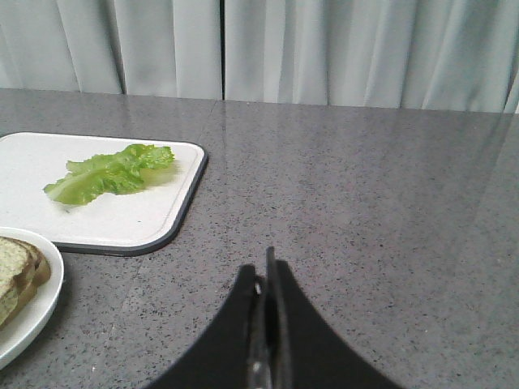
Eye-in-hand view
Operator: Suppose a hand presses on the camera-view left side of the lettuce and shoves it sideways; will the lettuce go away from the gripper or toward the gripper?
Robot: toward the gripper
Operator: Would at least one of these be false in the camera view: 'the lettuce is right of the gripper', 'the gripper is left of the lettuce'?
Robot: yes
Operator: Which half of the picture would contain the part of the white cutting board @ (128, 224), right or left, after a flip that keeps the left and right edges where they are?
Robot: left
